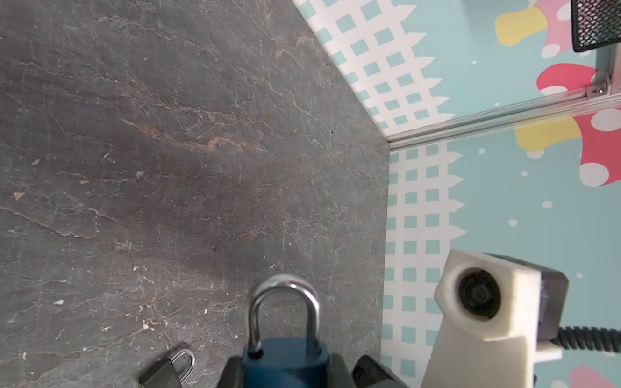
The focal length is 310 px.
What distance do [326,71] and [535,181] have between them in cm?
47.2

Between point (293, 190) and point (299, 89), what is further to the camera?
point (299, 89)

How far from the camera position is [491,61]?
0.652m

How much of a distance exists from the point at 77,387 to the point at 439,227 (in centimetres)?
70.7

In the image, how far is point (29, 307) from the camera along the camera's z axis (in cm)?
19.4

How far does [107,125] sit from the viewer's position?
25.1cm

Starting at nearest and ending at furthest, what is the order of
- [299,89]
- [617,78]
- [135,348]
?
[135,348] < [299,89] < [617,78]

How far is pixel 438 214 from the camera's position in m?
0.760

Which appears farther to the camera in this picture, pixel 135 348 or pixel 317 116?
pixel 317 116

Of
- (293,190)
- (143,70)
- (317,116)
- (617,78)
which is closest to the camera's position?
(143,70)

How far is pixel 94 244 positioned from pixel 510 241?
712 mm

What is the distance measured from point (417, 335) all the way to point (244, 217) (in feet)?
1.632

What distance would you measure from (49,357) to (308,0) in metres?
0.595

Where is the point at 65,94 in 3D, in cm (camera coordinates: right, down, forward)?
(-19.2, -7.3, 22.6)

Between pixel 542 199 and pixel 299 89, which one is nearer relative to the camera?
pixel 299 89

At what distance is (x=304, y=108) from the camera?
1.692 feet

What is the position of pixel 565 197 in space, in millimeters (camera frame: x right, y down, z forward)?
(479, 8, 646)

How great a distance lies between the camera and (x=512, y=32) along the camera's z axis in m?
0.595

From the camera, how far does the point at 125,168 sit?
0.854 feet

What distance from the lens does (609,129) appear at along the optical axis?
0.655 metres

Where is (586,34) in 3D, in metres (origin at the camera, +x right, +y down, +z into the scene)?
(0.321, -0.175, 0.405)

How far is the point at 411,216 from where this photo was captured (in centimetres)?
79.4

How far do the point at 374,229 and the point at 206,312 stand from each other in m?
0.452
